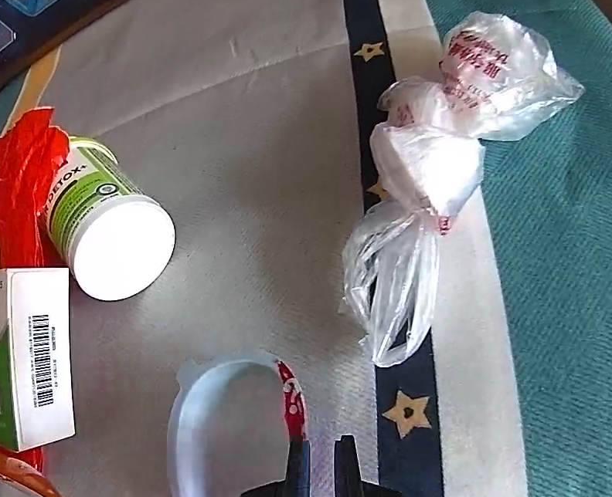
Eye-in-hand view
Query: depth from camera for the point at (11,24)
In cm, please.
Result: 43.7 cm
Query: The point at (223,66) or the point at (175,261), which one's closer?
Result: the point at (175,261)
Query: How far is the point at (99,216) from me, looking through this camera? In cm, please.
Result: 18.0 cm
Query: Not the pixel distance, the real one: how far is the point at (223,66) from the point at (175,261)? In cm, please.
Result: 13.6 cm
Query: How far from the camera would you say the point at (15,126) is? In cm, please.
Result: 22.0 cm
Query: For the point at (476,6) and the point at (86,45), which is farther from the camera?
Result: the point at (86,45)
